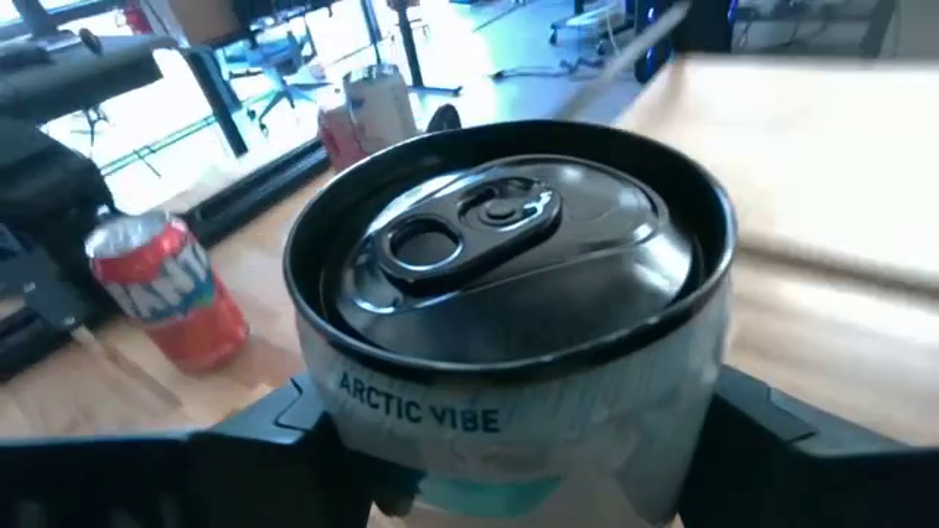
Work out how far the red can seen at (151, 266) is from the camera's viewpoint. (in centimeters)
about 31.7 cm

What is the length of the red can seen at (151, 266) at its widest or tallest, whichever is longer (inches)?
about 5.0 in

